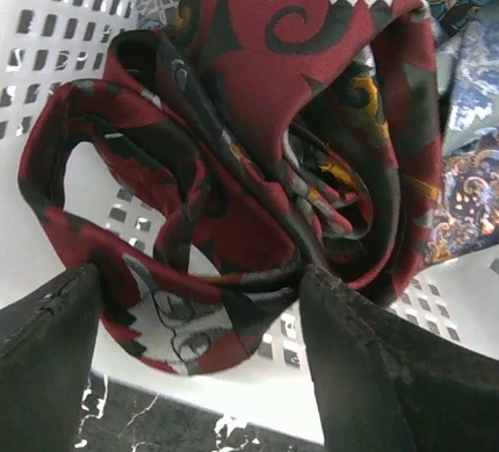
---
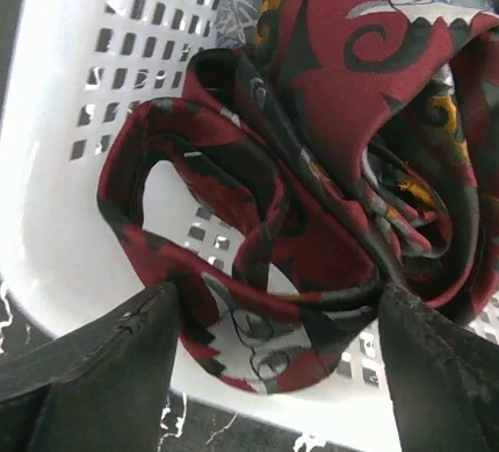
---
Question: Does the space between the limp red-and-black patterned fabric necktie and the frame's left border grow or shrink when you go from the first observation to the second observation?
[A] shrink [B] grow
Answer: [B] grow

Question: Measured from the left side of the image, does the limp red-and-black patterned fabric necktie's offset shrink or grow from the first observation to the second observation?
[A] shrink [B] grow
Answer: [B] grow

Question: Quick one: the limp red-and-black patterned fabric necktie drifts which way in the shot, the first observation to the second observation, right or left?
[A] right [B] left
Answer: [A] right

